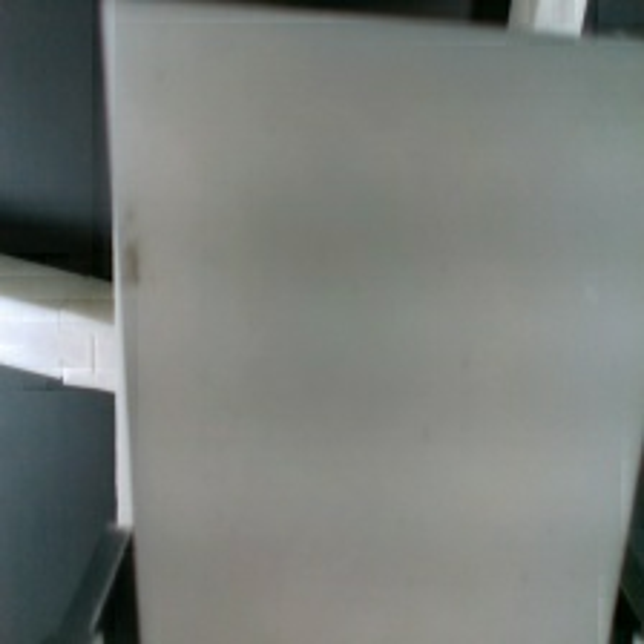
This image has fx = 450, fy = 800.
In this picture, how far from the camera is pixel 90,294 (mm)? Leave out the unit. 230
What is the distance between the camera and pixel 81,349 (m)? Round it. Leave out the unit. 0.22
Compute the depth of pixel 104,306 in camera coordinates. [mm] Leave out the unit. 228
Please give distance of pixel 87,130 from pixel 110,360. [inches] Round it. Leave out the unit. 3
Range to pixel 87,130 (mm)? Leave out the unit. 228
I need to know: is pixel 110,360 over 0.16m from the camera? yes
